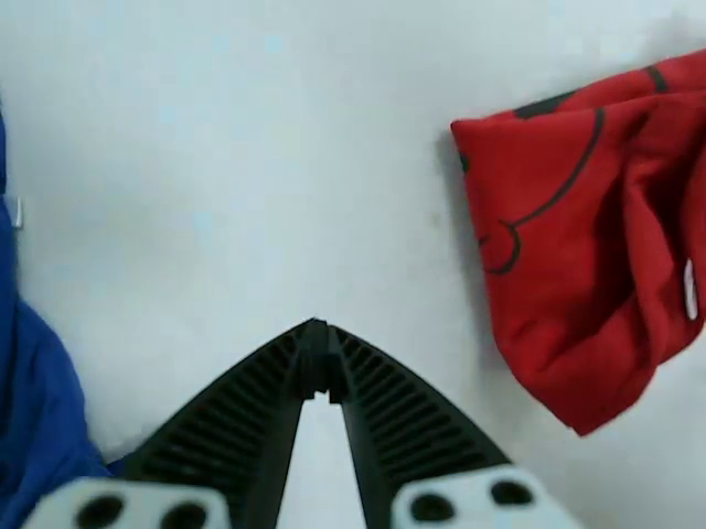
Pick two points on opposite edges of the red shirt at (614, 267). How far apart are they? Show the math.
True size: about 12.1 cm
Endpoints: (578, 89), (641, 394)
Size in pixels = sqrt((641 - 578)^2 + (394 - 89)^2) = 311 px
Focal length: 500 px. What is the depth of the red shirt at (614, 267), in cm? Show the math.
Distance = focal length * true size / size in pixels = 500 * 12.1 / 311 = 19.5 cm
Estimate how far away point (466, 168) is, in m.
0.207
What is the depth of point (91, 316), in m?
0.223
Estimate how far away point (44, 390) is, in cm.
22.1
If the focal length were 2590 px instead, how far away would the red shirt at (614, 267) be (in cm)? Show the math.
Distance = focal length * true size / size in pixels = 2590 * 12.1 / 311 = 100.8 cm
